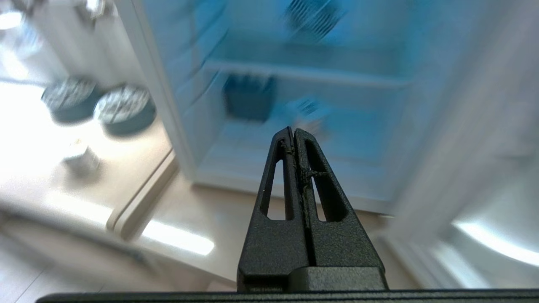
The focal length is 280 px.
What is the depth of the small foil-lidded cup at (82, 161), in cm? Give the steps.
True size ~ 6.5 cm
Endpoints: (68, 146), (92, 172)
Apparent size = sqrt((92 - 68)**2 + (172 - 146)**2) = 35 px
Distance from the camera = focal length * true size / apparent size = 280 * 6.5 / 35 = 52.0 cm
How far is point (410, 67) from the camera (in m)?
0.39
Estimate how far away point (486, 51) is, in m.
0.23
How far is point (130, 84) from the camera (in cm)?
66.1
